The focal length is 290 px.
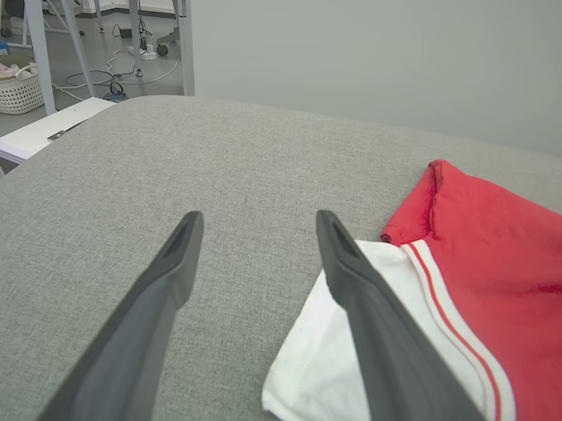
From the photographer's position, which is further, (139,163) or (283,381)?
(139,163)

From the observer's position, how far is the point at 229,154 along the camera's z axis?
0.306 meters

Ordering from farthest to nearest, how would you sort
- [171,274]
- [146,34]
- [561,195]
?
[146,34] > [561,195] > [171,274]

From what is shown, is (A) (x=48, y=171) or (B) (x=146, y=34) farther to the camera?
(B) (x=146, y=34)

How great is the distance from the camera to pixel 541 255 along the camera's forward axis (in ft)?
0.780

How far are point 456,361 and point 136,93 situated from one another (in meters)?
1.505

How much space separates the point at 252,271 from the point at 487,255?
7.09 inches

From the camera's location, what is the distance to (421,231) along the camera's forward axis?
24.7 centimetres

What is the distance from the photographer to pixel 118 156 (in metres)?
0.287

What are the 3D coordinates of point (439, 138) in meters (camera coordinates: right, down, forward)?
(0.213, -0.098, 0.406)

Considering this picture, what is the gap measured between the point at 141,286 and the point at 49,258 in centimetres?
18.0

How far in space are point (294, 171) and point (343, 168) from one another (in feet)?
0.177

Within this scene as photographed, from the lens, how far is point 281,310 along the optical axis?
0.190 metres

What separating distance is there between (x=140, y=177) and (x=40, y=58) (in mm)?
936

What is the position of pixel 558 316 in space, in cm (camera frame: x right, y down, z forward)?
(18.9, 7.2, 20.9)

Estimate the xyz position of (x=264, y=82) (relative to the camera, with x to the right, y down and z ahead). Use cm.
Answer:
(-3.9, -29.8, 65.2)

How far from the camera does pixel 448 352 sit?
18.4 cm

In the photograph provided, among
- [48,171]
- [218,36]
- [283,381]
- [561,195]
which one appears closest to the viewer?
[283,381]

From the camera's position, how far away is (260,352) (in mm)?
171

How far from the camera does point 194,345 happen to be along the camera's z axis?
0.550 ft

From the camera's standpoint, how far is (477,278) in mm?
220

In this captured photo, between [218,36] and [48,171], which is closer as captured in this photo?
[48,171]

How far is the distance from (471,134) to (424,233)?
0.543m
